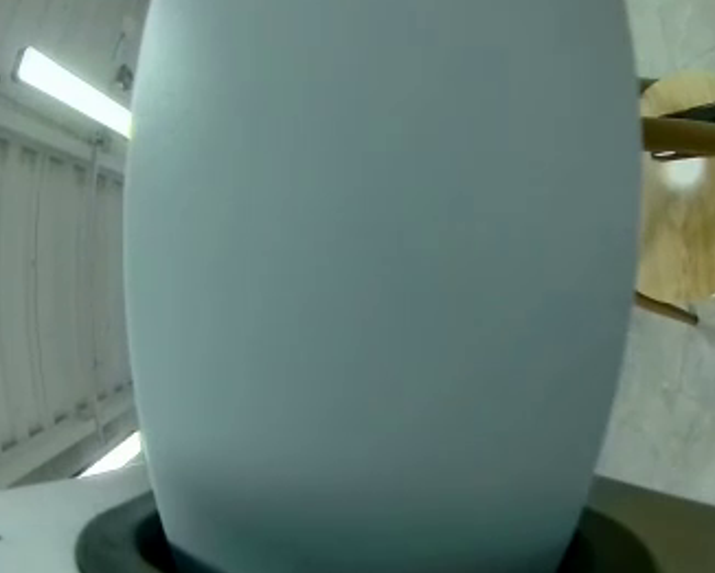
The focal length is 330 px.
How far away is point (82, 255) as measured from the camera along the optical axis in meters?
2.180

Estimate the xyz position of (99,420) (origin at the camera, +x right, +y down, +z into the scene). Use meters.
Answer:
(-2.075, 1.070, 2.186)

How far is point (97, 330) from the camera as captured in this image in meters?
2.384

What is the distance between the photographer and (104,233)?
2.410 meters

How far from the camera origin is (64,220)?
1.964 meters

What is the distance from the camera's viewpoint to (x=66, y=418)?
1990mm

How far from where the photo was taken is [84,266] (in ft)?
7.255

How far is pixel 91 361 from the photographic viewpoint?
229.9cm

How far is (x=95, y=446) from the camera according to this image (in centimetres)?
226.1

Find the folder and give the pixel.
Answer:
[382,167]

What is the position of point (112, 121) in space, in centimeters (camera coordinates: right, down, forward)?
(-170.9, -114.7, 188.7)
